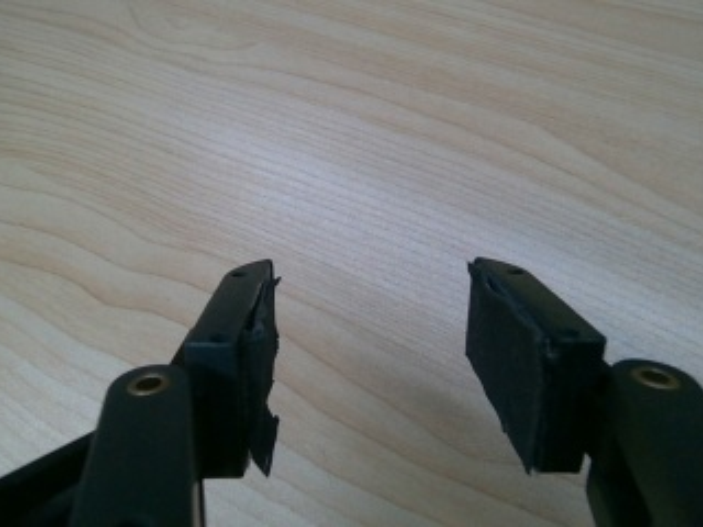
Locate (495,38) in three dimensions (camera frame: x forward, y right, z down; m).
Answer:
(0.194, 0.058, -0.091)

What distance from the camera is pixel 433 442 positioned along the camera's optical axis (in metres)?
0.138

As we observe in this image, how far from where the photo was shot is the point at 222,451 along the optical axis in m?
0.073

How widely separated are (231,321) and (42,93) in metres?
0.208

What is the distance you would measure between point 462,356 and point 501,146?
0.079m

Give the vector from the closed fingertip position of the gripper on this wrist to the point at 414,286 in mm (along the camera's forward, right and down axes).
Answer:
(45, 16, 1)

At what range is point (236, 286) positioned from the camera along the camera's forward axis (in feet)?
0.297

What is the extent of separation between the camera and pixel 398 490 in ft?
0.442

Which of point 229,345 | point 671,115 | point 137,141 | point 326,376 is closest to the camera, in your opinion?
point 229,345

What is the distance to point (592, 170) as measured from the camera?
166 mm

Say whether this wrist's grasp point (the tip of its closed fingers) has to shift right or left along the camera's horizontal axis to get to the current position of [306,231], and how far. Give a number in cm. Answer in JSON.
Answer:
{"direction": "left", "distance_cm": 2.1}

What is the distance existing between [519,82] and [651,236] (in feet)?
0.243

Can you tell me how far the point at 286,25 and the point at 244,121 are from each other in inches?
2.15

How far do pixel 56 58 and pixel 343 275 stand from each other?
0.187 meters

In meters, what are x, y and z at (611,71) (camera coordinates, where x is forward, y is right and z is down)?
(0.181, 0.097, -0.072)

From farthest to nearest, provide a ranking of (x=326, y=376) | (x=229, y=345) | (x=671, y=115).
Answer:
(x=671, y=115)
(x=326, y=376)
(x=229, y=345)

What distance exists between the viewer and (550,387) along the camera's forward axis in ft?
0.233

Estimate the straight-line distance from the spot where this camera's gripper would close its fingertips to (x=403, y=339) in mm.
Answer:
44

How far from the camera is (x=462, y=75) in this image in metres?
0.189

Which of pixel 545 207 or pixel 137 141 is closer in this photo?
pixel 545 207

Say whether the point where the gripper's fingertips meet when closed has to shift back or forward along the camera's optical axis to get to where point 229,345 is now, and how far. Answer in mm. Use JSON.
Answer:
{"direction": "back", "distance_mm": 42}

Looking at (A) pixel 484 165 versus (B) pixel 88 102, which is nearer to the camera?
(A) pixel 484 165

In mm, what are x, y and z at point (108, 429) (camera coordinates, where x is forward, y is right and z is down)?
(58, -30, 21)

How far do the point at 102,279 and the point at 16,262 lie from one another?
40 mm

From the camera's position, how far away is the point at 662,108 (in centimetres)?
17.2

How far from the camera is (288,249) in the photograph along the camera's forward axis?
16.9 centimetres

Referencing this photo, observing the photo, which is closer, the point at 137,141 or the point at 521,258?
the point at 521,258
